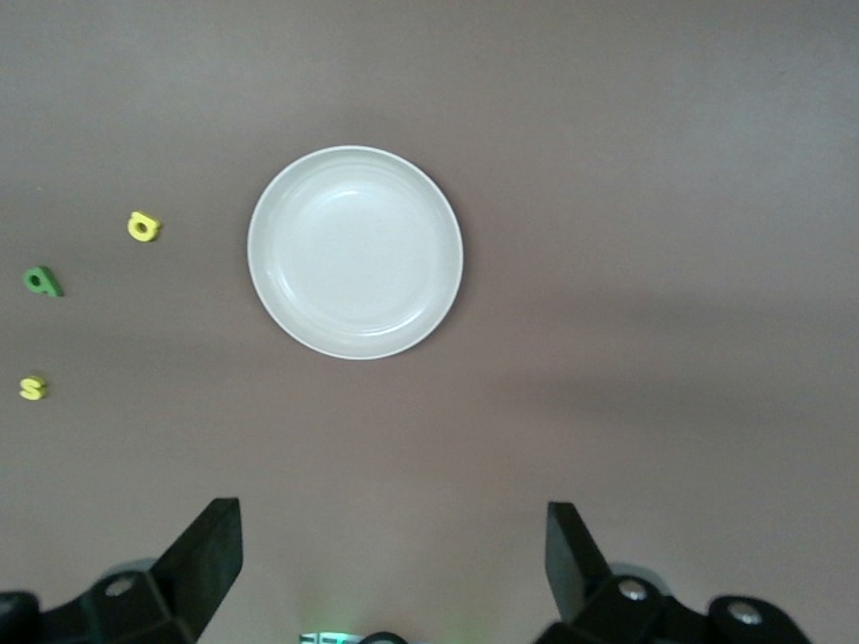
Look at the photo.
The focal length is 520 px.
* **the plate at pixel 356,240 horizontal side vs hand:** left
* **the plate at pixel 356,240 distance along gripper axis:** 34 centimeters
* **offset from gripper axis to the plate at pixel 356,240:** left by 6 centimeters; up by 10 centimeters
